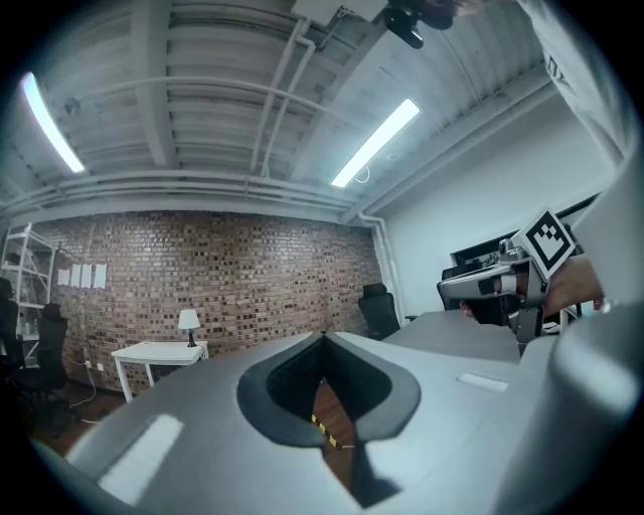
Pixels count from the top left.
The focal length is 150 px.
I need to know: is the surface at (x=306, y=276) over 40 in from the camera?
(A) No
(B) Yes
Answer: B
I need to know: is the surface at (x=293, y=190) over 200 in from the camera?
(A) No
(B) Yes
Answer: A
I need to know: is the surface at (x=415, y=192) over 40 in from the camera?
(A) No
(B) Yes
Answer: B
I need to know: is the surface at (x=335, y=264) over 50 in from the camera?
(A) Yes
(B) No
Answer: A
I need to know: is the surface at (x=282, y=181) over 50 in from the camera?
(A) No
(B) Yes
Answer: B
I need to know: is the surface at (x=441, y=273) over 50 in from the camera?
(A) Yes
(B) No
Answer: A
